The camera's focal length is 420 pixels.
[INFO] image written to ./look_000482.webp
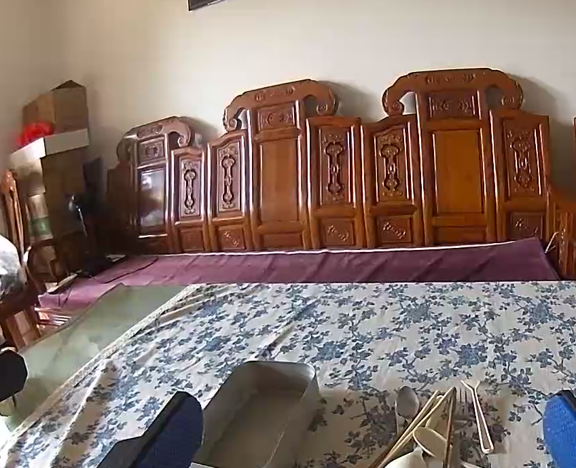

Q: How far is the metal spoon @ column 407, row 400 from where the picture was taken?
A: 49.7 cm.
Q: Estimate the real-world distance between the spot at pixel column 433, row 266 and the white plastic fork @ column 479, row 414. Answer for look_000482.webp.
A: 81.5 cm.
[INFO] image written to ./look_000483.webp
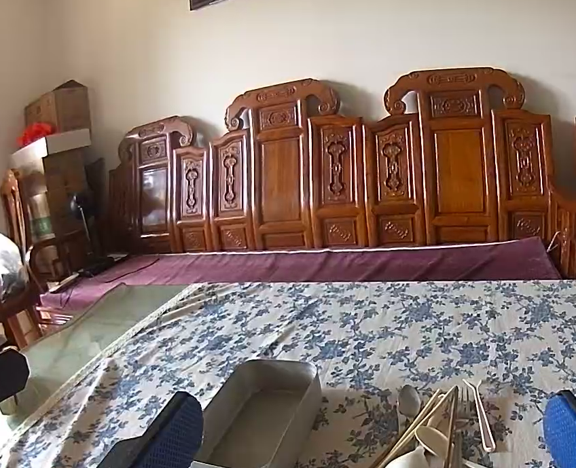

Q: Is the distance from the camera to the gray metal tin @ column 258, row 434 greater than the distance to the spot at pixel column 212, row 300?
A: No.
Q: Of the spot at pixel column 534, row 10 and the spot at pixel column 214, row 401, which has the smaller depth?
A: The spot at pixel column 214, row 401.
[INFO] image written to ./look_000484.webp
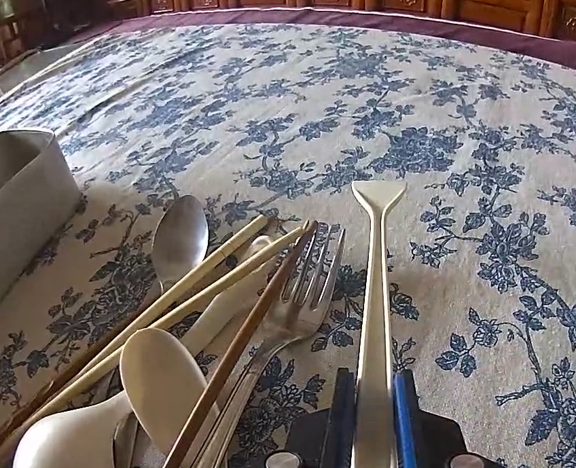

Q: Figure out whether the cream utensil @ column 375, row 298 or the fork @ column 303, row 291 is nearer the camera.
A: The cream utensil.
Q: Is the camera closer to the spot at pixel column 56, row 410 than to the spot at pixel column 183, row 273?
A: Yes.
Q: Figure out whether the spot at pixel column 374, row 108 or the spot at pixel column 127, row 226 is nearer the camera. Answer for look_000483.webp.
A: The spot at pixel column 374, row 108.
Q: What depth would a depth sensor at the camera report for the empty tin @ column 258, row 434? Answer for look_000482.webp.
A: 49.4 cm.
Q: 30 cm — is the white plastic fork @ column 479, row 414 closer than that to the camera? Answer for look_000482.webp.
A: No.
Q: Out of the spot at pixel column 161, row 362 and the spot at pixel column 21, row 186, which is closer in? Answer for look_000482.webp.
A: The spot at pixel column 161, row 362.
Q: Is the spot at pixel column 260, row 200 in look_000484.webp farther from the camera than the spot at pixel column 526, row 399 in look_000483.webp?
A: No.
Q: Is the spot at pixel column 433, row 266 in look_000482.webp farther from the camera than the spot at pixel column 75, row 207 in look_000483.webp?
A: No.
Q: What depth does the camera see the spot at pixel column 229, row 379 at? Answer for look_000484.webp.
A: 15.6 cm.
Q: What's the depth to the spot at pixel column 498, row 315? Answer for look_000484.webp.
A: 16.6 cm.
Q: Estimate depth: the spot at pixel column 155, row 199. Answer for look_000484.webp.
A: 26.3 cm.
